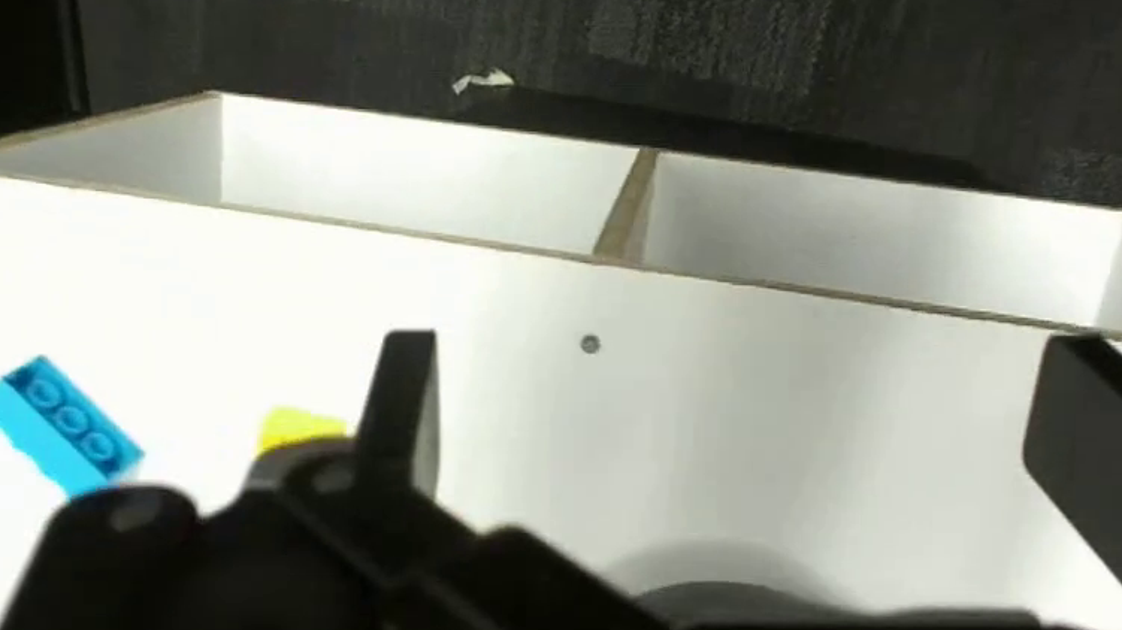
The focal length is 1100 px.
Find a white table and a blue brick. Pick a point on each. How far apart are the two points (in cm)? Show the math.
White table: pixel (498, 320), depth ≈ 44.0 cm
Blue brick: pixel (62, 421), depth ≈ 46.3 cm
Difference in the image plane ≈ 19.0 cm
Depth difference = 46.3 - 44.0 = 2.3 cm
Straight-line distance = √(difference in the image plane² + depth difference²) = √(19.0² + 2.3²) = 19.1 cm
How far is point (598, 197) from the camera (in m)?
0.713
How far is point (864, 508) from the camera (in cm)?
43.3
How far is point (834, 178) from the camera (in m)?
0.699
